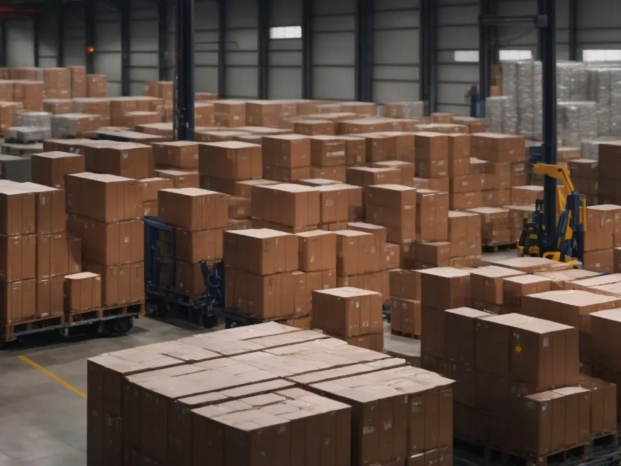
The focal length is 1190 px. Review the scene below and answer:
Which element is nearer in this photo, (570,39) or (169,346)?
(169,346)

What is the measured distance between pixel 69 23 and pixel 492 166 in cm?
4815

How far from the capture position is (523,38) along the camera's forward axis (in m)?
38.0

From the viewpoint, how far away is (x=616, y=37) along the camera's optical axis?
3421cm

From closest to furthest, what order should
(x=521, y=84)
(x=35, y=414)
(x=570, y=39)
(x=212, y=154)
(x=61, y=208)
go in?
1. (x=35, y=414)
2. (x=61, y=208)
3. (x=212, y=154)
4. (x=521, y=84)
5. (x=570, y=39)

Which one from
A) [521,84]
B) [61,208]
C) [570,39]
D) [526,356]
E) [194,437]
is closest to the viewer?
[194,437]

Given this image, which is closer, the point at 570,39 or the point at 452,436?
the point at 452,436

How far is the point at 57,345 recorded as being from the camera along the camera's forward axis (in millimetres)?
14256

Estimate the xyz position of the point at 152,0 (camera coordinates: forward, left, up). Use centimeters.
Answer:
(5756, 761, 1121)

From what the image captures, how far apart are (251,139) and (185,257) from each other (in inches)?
245

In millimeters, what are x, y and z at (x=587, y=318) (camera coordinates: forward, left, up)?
(9388, -2193, -675)

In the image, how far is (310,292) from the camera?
45.6 ft

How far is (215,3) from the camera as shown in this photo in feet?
175

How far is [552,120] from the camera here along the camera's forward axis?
674 inches

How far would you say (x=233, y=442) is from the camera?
273 inches

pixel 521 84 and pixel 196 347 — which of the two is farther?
pixel 521 84

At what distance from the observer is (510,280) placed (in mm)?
10231

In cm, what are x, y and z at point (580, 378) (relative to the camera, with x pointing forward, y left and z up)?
(902, -205, -111)

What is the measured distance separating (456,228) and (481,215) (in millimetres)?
3649

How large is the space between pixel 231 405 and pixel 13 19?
58.4 m

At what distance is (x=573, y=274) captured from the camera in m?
10.8

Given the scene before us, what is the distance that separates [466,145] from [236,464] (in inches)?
564

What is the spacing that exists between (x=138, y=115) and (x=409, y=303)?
64.3 ft
